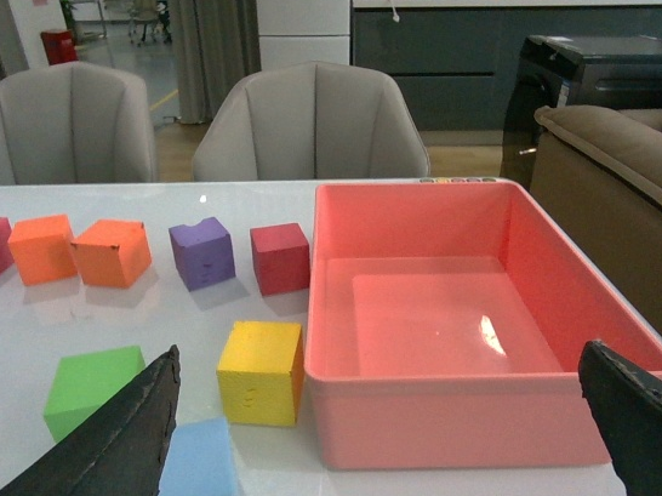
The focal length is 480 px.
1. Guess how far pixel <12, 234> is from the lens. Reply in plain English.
The distance between the lens and pixel <12, 234> is 56.7 centimeters.
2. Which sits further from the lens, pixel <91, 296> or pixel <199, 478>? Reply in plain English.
Of pixel <199, 478> and pixel <91, 296>, the one with the larger depth is pixel <91, 296>.
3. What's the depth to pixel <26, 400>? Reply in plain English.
The distance from the camera to pixel <26, 400> is 42.9 centimeters.
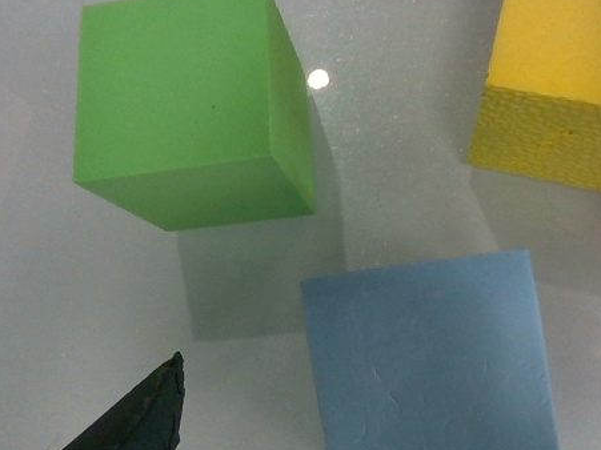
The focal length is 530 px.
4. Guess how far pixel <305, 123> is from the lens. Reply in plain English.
The distance between the lens and pixel <305, 123> is 21.4 centimeters.
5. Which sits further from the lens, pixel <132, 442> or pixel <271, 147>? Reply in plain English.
Of pixel <271, 147> and pixel <132, 442>, the one with the larger depth is pixel <271, 147>.
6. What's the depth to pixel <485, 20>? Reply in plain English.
The distance from the camera to pixel <485, 20> is 22.0 centimeters.
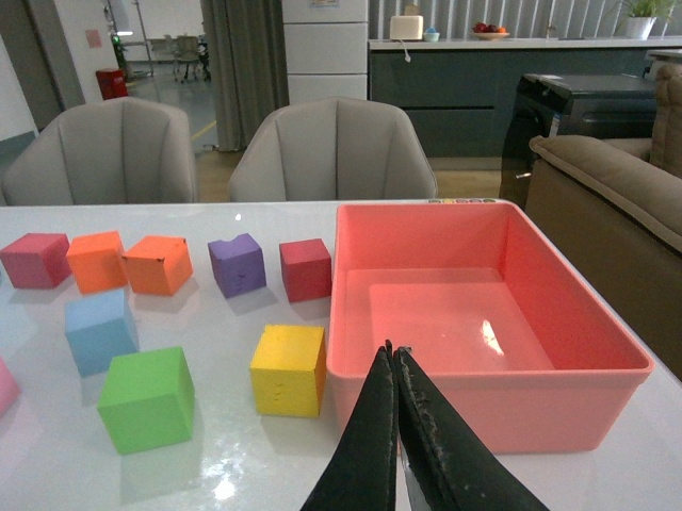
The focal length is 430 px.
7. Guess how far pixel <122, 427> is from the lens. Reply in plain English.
The distance between the lens and pixel <122, 427> is 35.6 centimeters.
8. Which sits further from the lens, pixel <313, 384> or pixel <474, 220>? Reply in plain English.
Of pixel <474, 220> and pixel <313, 384>, the one with the larger depth is pixel <474, 220>.
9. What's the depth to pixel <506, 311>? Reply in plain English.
The distance from the camera to pixel <506, 311> is 53.8 centimeters.
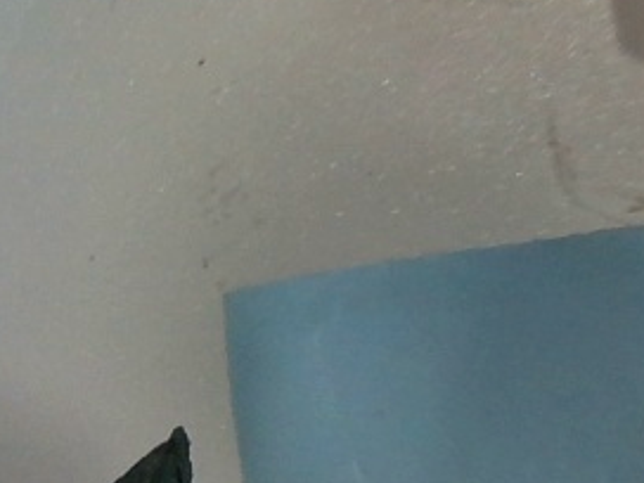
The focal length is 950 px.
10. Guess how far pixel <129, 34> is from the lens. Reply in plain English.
The distance between the lens and pixel <129, 34> is 22.5 centimeters.
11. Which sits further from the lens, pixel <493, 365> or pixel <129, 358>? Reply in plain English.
Of pixel <129, 358> and pixel <493, 365>, the one with the larger depth is pixel <129, 358>.
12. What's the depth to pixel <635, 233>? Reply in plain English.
The distance from the camera to pixel <635, 233> is 11.7 centimeters.
